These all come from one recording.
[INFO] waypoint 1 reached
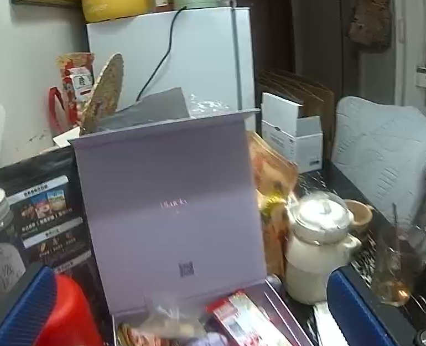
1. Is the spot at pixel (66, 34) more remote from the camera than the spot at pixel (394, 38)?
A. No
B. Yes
A.
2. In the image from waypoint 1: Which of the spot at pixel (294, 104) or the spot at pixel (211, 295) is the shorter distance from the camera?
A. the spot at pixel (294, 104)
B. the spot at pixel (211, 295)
B.
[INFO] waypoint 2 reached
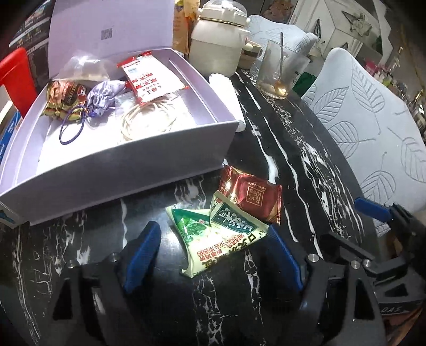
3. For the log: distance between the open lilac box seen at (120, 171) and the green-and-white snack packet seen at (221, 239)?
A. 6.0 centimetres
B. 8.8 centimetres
B.
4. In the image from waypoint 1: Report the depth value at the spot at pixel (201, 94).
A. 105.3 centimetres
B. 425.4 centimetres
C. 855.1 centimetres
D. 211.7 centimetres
A.
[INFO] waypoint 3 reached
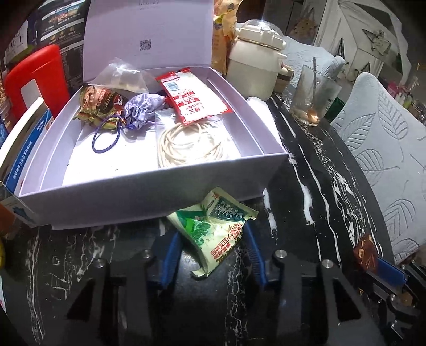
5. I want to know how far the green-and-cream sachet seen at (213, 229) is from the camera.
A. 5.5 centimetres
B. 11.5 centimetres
B.
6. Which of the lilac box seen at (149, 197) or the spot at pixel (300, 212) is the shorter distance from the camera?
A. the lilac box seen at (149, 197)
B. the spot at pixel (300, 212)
A.
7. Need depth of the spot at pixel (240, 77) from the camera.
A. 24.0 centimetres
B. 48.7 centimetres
A.
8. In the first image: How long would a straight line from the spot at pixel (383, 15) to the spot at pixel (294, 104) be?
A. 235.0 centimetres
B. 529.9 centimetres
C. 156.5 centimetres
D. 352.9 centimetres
C.
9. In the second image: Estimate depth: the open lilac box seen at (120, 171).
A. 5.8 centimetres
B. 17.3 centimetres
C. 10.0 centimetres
C.
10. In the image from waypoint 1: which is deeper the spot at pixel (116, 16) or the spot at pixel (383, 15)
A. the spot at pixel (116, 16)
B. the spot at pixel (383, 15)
B.
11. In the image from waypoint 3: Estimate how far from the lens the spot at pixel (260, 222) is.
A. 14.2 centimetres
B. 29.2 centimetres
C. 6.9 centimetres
A.
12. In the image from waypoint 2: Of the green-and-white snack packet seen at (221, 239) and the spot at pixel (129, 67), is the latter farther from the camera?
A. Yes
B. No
A.
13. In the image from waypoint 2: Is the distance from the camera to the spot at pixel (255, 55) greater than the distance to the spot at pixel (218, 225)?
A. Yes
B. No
A.
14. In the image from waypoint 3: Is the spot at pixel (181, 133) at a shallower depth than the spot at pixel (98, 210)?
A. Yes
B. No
B.
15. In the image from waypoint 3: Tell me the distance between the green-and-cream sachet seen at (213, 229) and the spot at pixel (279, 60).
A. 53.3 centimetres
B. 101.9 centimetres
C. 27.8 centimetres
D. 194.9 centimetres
C.
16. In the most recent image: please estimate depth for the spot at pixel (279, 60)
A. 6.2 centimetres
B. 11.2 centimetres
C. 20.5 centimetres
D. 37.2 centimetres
C.
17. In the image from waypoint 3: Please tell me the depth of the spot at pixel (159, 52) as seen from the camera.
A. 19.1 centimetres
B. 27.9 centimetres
A.
